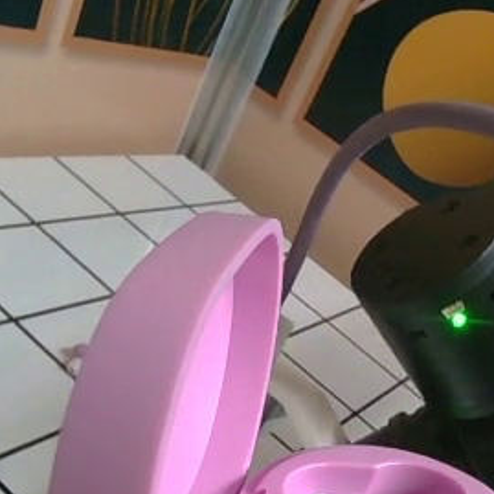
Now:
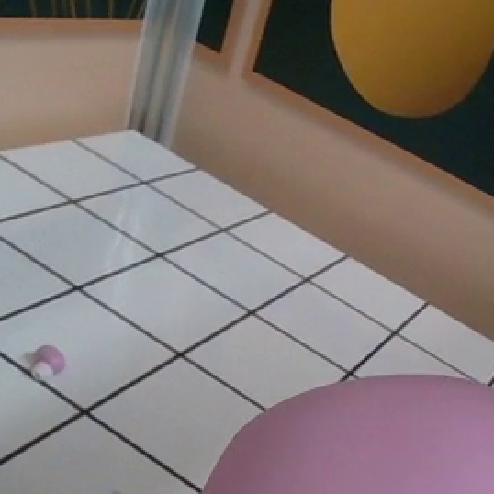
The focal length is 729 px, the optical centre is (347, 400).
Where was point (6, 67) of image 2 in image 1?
[80, 81]
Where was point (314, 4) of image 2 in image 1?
[371, 70]
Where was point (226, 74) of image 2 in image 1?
[278, 118]
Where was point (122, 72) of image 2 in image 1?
[182, 101]
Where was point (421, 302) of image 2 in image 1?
hidden
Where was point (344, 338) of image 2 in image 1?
[353, 380]
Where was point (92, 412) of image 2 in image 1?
hidden
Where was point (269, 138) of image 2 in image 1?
[308, 183]
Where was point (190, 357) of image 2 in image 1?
hidden
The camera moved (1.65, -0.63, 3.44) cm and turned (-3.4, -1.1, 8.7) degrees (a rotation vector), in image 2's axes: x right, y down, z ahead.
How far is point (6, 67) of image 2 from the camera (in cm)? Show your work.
Match in image 1: (80, 81)
Lens distortion: too large to triangulate
Estimated depth ≈ 65.4 cm
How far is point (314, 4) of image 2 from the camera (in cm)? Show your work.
Match in image 1: (371, 70)
Lens distortion: small
Corrected for the turn = (371, 70) rotated by (3.4, 1.1, -8.7) degrees = (331, 16)
Parallax in x = 331 - 314 = 17 px
Pixels from centre = 331 - 347 = -16 px
Depth = (focal length * move right - pixels from centre * move ahead) / parallax = (729 * 1.65 - (-16) * 3.44) / 17 = (1202.85 - (-55.04)) / 17 = 1257.89 / 17 = 74.0 cm
